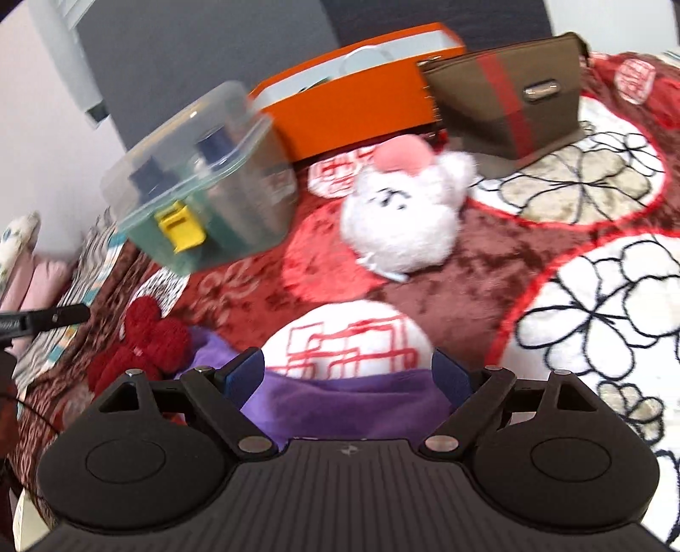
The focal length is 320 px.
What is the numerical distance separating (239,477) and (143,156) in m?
0.34

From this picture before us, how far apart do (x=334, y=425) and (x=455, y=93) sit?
27.9 cm

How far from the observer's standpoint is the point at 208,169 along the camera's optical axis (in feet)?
0.90

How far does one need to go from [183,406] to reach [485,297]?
0.622 ft

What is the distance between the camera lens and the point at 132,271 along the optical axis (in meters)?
0.50

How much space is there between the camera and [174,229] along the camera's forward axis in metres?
0.33

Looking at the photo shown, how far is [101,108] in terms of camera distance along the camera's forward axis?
57.1cm

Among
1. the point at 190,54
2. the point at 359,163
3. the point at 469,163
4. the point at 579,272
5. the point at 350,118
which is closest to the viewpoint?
the point at 579,272

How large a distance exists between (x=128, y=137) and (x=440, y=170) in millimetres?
785

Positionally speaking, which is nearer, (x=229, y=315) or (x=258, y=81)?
(x=229, y=315)

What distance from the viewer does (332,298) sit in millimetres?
264

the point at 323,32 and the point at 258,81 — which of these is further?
the point at 258,81

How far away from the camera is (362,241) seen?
223 millimetres

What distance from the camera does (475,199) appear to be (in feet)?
0.90

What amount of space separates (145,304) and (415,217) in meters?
0.26

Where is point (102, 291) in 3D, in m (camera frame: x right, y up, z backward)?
(-0.461, -0.024, -0.464)

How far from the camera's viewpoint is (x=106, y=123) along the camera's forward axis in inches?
23.11

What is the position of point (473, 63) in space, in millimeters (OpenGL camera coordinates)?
(111, 193, -223)

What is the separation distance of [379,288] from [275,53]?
1.576 ft

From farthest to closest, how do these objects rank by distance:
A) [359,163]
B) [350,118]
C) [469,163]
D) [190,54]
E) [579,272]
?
[190,54]
[359,163]
[350,118]
[469,163]
[579,272]

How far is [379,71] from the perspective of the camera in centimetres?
30.3

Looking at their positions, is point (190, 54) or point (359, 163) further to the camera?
point (190, 54)

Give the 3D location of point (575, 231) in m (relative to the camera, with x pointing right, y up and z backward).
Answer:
(0.182, 0.038, -0.207)
